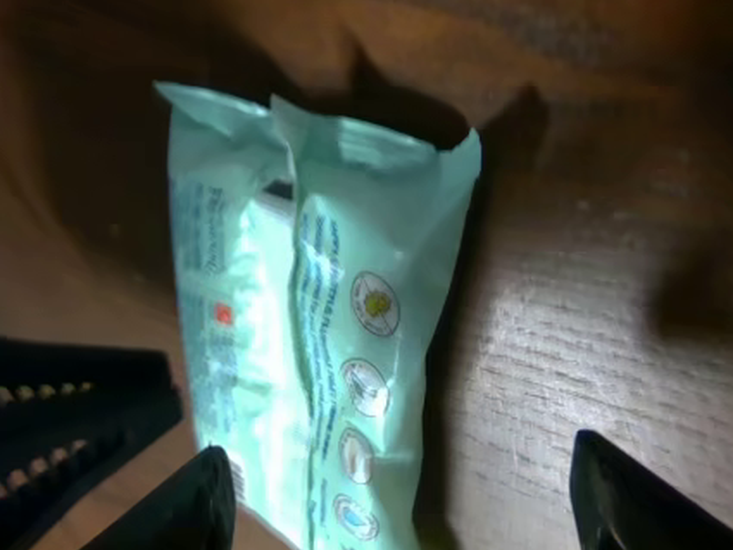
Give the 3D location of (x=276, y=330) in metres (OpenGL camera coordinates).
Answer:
(-0.019, -0.012, -0.124)

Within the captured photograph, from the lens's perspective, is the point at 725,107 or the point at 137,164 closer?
the point at 725,107

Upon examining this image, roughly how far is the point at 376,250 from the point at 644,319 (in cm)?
5.3

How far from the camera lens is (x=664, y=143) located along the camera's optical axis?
0.093m

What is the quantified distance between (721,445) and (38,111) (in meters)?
0.217

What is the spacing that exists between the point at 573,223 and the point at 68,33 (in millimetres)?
157

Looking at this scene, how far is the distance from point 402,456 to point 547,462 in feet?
0.111

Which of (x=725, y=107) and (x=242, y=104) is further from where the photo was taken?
(x=242, y=104)

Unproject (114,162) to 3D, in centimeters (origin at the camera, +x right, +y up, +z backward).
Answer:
(-7.8, 3.5, -17.8)

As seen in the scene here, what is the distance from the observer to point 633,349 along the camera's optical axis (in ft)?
0.350

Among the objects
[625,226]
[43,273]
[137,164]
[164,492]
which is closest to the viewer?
[164,492]

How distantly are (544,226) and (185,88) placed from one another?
8.8cm

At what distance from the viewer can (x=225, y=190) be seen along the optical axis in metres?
0.122

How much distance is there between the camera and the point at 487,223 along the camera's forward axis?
116 mm

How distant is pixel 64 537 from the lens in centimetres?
30.8

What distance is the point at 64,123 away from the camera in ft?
0.609

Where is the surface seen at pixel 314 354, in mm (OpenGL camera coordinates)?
(-11, -17, -120)

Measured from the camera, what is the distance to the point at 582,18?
0.310 feet

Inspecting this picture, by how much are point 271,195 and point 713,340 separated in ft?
0.290

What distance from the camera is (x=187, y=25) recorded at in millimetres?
144

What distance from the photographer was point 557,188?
0.106m

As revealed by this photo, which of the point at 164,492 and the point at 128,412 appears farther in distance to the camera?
the point at 128,412

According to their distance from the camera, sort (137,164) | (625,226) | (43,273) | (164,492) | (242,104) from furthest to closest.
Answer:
(43,273), (137,164), (242,104), (625,226), (164,492)
